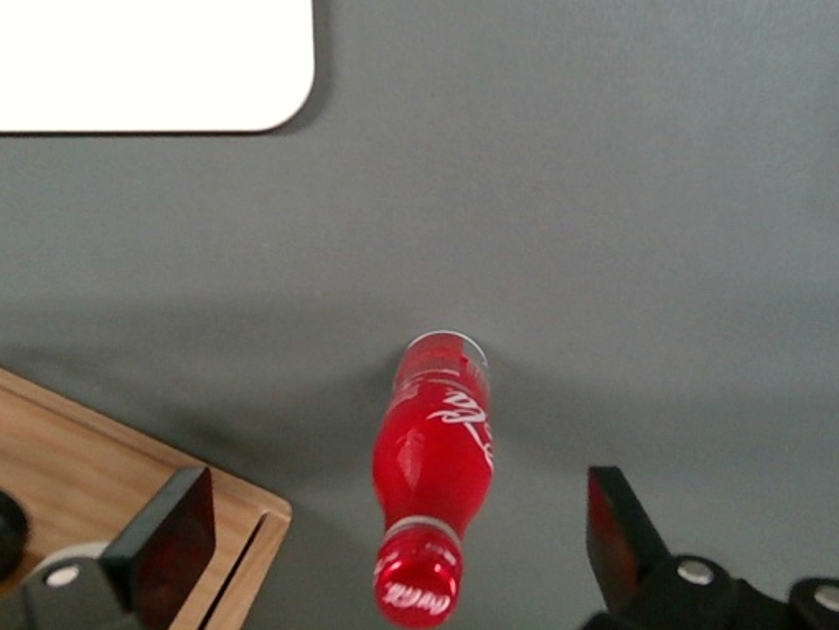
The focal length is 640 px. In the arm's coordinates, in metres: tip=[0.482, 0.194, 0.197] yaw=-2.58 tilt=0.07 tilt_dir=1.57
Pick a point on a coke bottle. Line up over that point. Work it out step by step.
Coke bottle: at (434, 497)
Where the gripper would land: (431, 284)
Gap right in the image: about 0.006 m
Gap up in the image: about -0.050 m
Image right, in the arm's axes = (cos(yaw), sin(yaw)) = (cos(-2.58), sin(-2.58)) = (-0.846, -0.533)
Image up, in the arm's axes = (-sin(yaw), cos(yaw)) = (0.533, -0.846)
Move = gap right * image right + gap up * image up = 0.006 * (-0.846, -0.533) + (-0.050) * (0.533, -0.846) = (-0.032, 0.039) m
New position = tip + move = (0.482, 0.194) + (-0.032, 0.039) = (0.450, 0.233) m
Length of the move = sqrt((-0.032)^2 + 0.039^2) = 0.050 m
Lined up before moving (within 0.02 m)? 0.050 >= 0.02, so no
